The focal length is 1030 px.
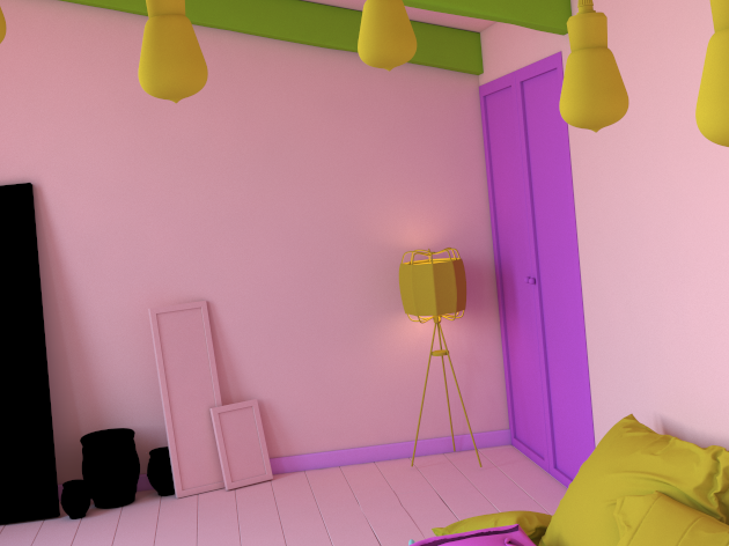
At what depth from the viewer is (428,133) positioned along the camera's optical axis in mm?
7264

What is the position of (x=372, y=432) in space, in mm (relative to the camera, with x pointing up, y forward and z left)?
(-1131, 7343, -50)

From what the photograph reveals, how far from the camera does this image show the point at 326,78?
7.13m

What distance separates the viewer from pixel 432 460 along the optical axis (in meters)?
7.24

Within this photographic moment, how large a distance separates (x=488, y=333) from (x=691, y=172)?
3.23 m

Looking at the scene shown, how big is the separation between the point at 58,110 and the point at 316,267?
2075 millimetres

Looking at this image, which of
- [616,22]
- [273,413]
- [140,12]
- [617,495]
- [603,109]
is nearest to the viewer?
[603,109]

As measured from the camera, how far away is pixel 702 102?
41.0 inches

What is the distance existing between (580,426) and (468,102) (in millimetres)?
2480

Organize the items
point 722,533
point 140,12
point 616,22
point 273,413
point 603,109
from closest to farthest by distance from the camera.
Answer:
1. point 603,109
2. point 722,533
3. point 616,22
4. point 140,12
5. point 273,413

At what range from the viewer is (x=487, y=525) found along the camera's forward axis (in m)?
4.96

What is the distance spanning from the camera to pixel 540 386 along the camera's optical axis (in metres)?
6.66

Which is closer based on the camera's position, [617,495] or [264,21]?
[617,495]

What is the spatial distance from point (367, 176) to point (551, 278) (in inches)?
63.4

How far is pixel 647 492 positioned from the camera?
13.5 ft

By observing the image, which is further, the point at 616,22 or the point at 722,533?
the point at 616,22

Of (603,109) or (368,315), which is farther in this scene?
(368,315)

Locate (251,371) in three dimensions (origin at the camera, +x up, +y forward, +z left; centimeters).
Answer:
(-69, 718, 79)

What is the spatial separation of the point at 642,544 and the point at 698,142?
162cm

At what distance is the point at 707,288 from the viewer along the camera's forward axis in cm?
433

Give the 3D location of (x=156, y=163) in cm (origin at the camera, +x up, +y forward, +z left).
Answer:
(75, 698, 143)

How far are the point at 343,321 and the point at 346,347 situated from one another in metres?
0.19

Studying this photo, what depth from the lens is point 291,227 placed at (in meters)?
7.16
